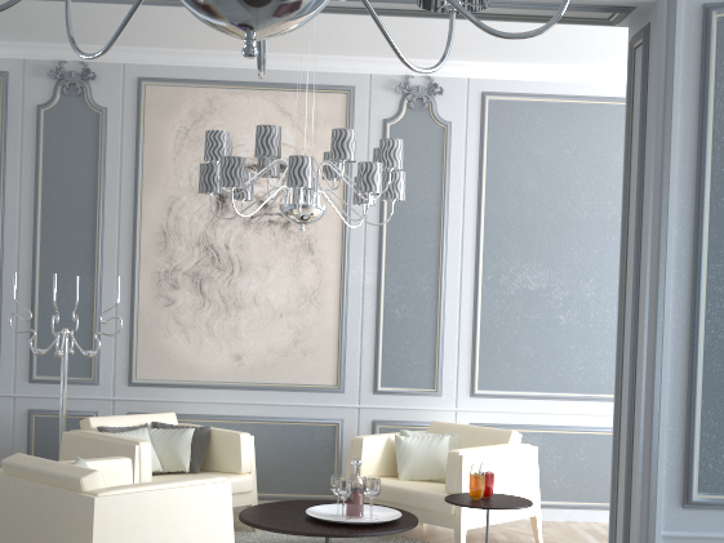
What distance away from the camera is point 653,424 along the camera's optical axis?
129 inches

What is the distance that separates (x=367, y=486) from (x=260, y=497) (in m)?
1.53

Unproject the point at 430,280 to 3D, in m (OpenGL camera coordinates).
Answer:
(0.41, -0.06, -6.91)

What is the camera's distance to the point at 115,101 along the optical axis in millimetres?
6867

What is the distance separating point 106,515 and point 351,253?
118 inches

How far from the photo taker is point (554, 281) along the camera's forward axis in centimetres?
693

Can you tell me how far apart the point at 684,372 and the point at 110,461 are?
9.10 feet

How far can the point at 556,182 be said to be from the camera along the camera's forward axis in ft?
22.8

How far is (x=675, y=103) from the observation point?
3.28 metres

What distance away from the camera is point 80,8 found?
19.4 ft

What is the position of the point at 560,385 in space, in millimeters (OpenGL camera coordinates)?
(1206, -690, -6917)

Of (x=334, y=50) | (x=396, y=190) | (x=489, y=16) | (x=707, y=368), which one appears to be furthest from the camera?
(x=334, y=50)

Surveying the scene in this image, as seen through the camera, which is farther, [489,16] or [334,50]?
[334,50]

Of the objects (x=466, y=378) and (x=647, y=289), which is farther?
(x=466, y=378)

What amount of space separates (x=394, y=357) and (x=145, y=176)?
6.05 feet

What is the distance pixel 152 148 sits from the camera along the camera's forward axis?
6.87 meters

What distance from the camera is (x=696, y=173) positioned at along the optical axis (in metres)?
3.29

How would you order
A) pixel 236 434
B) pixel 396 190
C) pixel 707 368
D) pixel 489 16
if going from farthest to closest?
pixel 236 434, pixel 396 190, pixel 489 16, pixel 707 368

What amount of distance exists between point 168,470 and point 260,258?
55.7 inches

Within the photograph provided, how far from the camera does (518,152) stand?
694cm

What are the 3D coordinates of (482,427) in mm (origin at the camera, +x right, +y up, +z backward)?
(670, -872, -6354)

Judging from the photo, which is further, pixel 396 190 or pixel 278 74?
pixel 278 74

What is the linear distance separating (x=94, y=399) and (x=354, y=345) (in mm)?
1583
